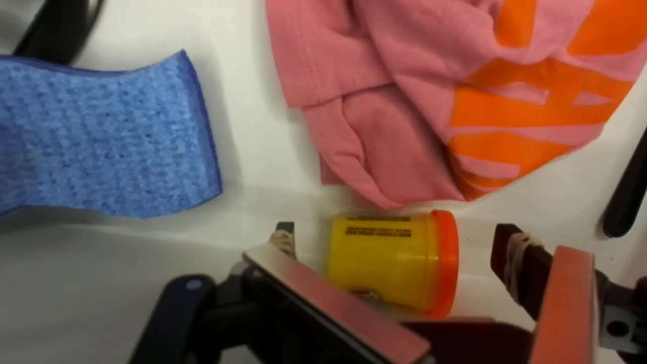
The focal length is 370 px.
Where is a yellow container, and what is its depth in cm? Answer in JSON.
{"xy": [381, 262], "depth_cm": 16.6}
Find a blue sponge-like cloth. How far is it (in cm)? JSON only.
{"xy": [110, 136], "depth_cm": 15.5}
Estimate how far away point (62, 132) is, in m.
0.153
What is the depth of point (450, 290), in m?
0.162
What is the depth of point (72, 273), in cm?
18.5
